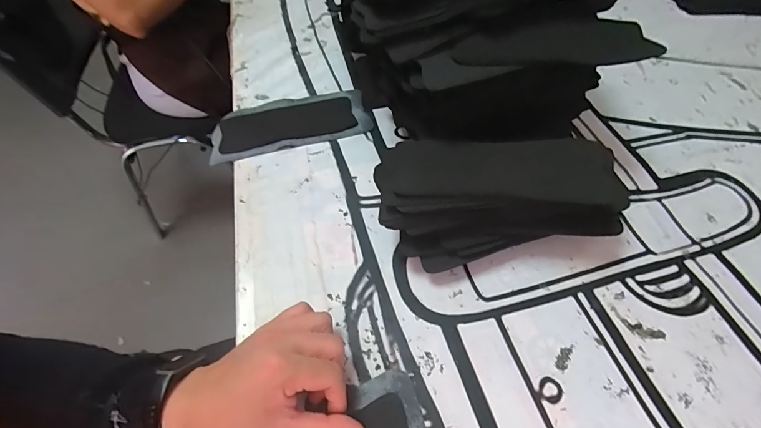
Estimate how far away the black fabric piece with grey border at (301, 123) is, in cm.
51.3
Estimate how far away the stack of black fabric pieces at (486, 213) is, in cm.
36.6
